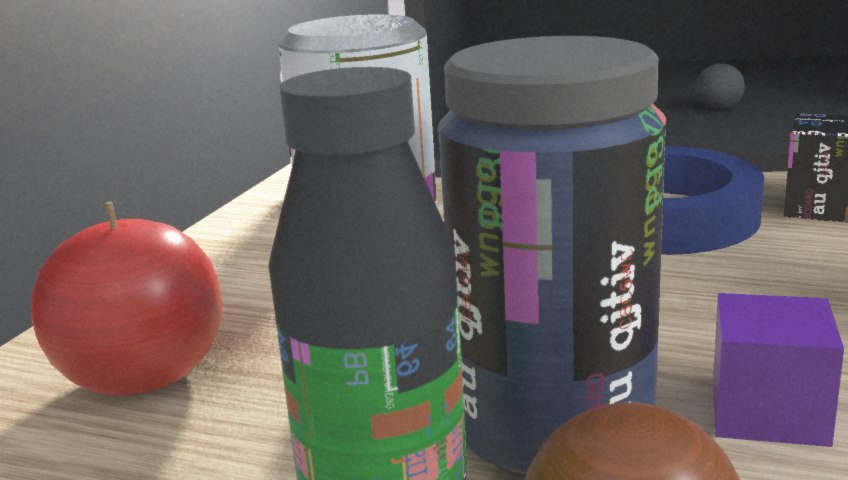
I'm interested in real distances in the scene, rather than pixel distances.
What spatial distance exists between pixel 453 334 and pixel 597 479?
4.8cm

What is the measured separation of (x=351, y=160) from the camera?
0.21 m

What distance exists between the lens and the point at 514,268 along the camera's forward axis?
26.8cm

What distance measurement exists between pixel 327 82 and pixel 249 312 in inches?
9.24

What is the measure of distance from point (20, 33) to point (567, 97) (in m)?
0.58

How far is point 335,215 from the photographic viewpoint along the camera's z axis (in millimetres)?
208

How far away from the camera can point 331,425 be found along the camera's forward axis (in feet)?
0.73

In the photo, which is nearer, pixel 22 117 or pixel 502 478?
pixel 502 478

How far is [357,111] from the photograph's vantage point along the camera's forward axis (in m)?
0.20

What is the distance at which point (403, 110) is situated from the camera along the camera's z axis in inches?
8.19

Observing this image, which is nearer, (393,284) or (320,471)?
(393,284)

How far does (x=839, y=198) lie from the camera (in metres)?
0.48

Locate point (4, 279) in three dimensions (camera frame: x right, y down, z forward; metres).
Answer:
(-0.317, 0.030, 0.706)

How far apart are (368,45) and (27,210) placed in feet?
1.65

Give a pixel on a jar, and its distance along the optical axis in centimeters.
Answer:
(552, 232), 26.1 centimeters

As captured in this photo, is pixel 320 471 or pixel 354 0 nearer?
pixel 320 471

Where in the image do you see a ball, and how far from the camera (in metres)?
[720,87], 0.638 metres

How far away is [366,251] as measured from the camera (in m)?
0.21

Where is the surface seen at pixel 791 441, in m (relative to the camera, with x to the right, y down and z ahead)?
(0.122, 0.067, 0.310)
